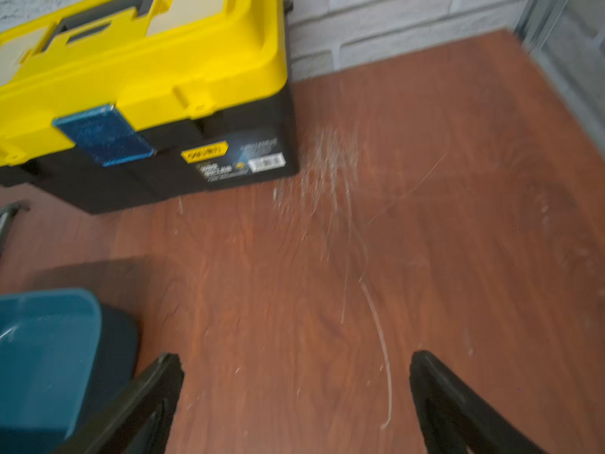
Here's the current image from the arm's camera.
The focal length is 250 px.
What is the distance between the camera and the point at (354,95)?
approx. 0.376 metres

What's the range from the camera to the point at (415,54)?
approx. 0.386 metres

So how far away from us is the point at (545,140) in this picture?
approx. 0.291 metres

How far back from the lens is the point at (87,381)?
approx. 0.211 metres

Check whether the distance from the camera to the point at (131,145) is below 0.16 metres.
no

